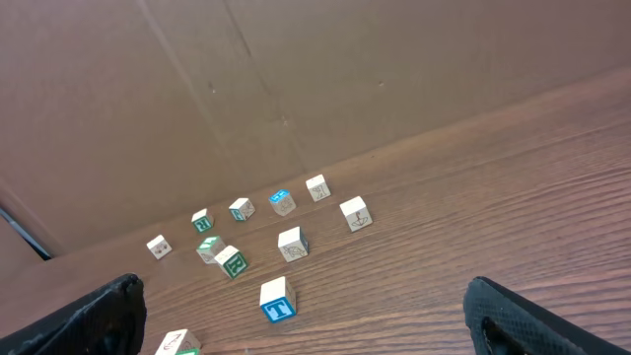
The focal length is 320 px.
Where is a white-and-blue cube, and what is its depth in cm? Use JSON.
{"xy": [283, 205], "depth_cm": 53.0}
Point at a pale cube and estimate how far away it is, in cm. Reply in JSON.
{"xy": [292, 242], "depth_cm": 40.8}
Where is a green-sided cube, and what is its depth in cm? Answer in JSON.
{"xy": [202, 221], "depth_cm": 60.5}
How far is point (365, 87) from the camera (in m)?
0.556
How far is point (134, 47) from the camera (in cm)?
58.0
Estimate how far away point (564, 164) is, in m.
0.365
